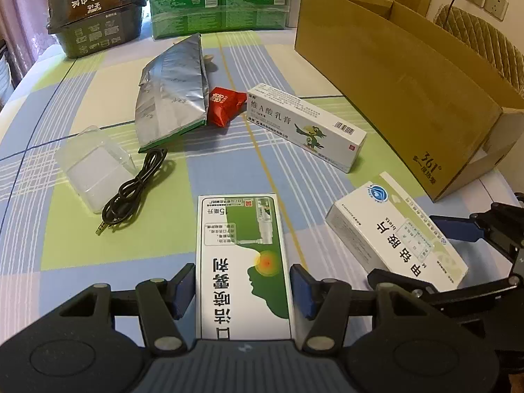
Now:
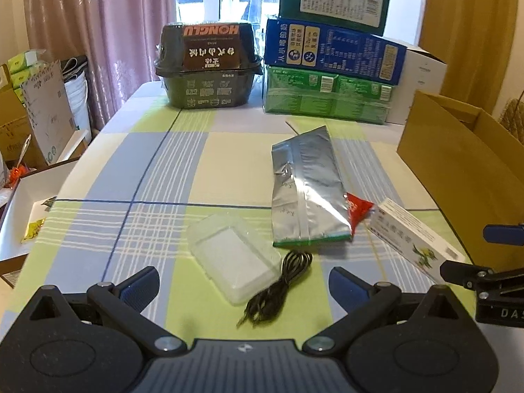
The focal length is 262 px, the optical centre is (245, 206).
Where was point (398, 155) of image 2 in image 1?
[297, 54]
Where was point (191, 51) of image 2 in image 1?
[74, 3]
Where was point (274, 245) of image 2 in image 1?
[140, 151]
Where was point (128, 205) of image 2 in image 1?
[23, 153]
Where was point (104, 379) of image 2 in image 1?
on the gripper
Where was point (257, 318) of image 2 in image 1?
[115, 222]
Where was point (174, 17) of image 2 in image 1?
out of view
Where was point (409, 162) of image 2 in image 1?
[307, 57]
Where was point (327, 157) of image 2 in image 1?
[190, 57]
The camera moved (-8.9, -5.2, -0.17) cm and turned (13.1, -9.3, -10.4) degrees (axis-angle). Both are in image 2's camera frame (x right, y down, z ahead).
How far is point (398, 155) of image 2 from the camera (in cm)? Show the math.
Match in image 1: (297, 54)
Lens distortion: too large to triangulate
Estimated depth ≈ 41.0 cm
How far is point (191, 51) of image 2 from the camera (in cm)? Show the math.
Match in image 1: (74, 3)
Lens distortion: too large to triangulate
Estimated depth ≈ 39.1 cm
